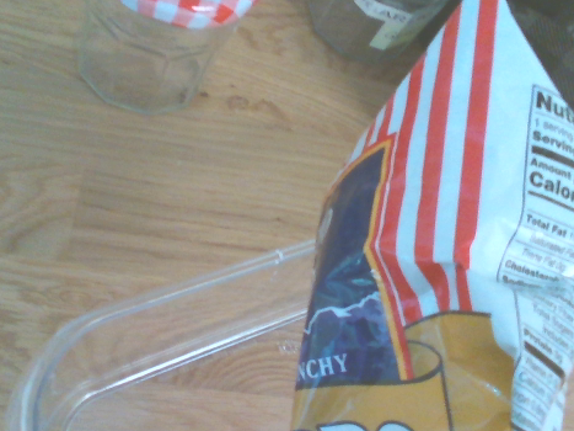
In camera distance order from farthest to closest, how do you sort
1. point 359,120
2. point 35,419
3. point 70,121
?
point 359,120 > point 70,121 > point 35,419

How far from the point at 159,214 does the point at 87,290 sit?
0.174 ft

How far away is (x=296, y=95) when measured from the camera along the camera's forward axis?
437 mm

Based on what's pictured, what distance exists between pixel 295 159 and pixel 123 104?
0.099 metres

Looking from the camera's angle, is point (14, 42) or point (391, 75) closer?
point (14, 42)

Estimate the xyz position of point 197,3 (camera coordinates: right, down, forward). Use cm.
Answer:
(-3.7, -8.8, 30.6)

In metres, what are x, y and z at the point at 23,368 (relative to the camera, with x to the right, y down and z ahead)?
(-0.114, 0.066, 0.324)

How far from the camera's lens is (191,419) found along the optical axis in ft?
1.120

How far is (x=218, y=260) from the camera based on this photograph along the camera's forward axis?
1.237 feet

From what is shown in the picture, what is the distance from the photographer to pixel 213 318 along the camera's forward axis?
14.34 inches

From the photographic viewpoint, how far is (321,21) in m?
0.452

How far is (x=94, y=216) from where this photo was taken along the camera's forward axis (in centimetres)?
36.3

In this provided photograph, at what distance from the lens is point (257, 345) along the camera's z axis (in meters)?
0.367

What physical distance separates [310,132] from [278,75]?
4.0 cm

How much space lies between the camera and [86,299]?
0.345m

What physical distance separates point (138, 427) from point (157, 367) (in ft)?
0.091

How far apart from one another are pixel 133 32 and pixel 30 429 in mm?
175

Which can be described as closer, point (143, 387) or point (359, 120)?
point (143, 387)

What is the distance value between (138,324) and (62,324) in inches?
1.35

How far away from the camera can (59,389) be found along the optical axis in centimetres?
32.7

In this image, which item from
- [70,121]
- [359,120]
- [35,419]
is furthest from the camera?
[359,120]

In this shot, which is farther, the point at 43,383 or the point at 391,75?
the point at 391,75

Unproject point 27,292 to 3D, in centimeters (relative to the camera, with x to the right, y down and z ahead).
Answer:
(-11.7, 3.5, 33.7)
